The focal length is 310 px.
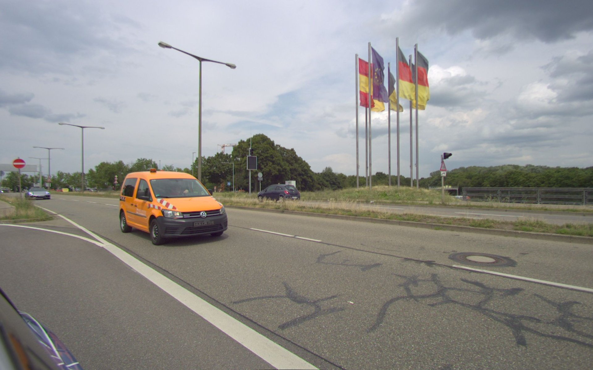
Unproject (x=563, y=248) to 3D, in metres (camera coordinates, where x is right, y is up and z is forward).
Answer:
(5.47, -1.26, 6.21)

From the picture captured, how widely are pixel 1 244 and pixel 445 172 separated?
74.2 feet

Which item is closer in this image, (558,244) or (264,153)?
(558,244)

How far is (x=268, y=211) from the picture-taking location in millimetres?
14450

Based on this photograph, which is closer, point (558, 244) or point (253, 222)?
point (558, 244)

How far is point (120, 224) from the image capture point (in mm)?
9209

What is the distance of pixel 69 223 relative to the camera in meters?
12.7

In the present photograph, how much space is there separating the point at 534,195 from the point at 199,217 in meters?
22.1

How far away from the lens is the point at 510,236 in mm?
7430

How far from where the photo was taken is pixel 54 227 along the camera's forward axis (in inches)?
450

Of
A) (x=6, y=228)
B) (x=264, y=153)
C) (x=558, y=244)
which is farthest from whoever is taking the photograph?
(x=264, y=153)

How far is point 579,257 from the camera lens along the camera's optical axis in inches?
216

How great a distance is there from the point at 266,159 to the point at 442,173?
4220cm

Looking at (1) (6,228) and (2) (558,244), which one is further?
(1) (6,228)

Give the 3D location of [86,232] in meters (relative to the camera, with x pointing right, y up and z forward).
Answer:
(-6.60, -1.52, 9.92)

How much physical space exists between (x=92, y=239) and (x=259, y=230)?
15.3ft

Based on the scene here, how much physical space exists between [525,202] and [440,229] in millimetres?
16746

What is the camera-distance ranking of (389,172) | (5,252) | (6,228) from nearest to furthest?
1. (5,252)
2. (6,228)
3. (389,172)

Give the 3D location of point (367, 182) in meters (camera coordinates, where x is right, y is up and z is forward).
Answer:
(11.35, 0.15, 46.31)

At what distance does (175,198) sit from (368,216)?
631 cm

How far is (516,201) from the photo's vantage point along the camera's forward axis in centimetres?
2108

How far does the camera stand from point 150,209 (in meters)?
7.91

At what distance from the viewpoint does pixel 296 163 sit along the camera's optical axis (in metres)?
75.3
